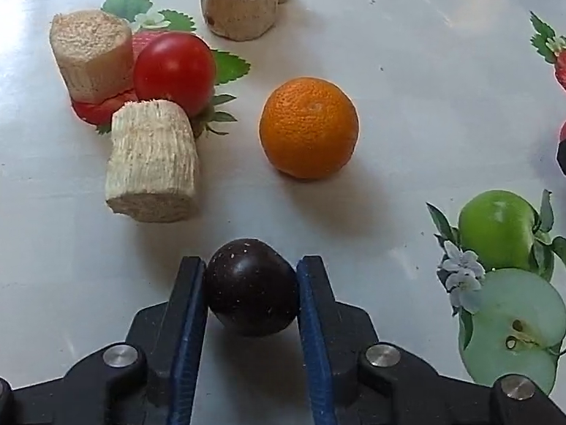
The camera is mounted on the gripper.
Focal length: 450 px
Okay, the dark plum @ column 249, row 286 versus the small orange @ column 306, row 121: which one's closer to the camera?
A) the dark plum B) the small orange
-> A)
Give me the range from the camera to the red tomato @ column 176, row 64.
A) 15 cm B) 40 cm C) 25 cm
-> A)
For my lab report, what is the width of the small orange @ column 306, row 121?
A) 1 cm B) 3 cm C) 2 cm D) 6 cm
-> B)
Is the dark plum @ column 249, row 286's width under 1 cm?
A) Yes B) No
-> B)
